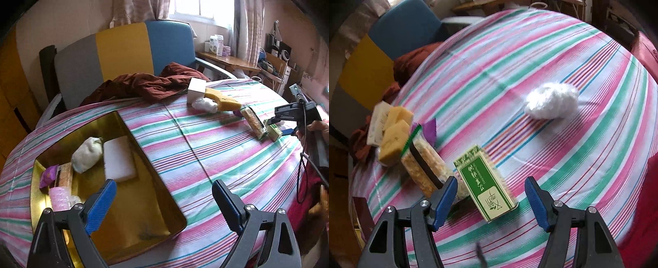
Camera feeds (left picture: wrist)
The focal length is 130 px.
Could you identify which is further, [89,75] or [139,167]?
[89,75]

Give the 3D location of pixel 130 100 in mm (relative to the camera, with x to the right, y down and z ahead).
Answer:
(-115, -152, 408)

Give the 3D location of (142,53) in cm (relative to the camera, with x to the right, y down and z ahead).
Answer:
(-15.6, -66.1, 73.7)

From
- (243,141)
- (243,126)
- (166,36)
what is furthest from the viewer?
(166,36)

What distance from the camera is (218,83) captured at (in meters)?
0.472

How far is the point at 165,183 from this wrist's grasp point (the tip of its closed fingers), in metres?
0.091

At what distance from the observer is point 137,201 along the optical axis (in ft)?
0.646

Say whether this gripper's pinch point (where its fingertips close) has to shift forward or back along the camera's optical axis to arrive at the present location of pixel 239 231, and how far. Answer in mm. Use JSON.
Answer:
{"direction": "back", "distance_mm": 78}

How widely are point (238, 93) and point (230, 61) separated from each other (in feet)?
2.247

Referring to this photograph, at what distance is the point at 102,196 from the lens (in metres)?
0.083

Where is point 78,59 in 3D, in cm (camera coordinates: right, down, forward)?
(-62.1, -61.8, 60.2)

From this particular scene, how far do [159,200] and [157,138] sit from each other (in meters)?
0.140

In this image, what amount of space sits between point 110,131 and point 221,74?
2.577ft

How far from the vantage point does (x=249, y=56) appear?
1.008 metres

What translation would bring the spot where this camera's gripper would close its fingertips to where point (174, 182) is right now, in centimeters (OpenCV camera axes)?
(1.8, 3.2, 8.5)

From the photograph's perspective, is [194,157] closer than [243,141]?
Yes

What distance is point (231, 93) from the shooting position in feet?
1.469

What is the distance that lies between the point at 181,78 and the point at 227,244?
1.599 feet

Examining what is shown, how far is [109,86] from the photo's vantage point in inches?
16.36

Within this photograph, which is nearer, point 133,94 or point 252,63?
point 133,94

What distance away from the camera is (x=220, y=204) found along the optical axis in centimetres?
8.8

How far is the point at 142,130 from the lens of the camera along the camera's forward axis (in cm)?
30.8

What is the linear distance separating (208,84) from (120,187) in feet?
1.615

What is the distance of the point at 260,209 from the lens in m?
0.160

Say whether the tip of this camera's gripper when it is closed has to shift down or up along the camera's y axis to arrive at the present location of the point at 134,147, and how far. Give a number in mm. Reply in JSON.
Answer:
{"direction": "up", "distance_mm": 28}

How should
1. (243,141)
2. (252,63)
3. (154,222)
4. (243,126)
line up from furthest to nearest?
(252,63)
(243,126)
(243,141)
(154,222)

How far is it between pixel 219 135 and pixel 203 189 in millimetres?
151
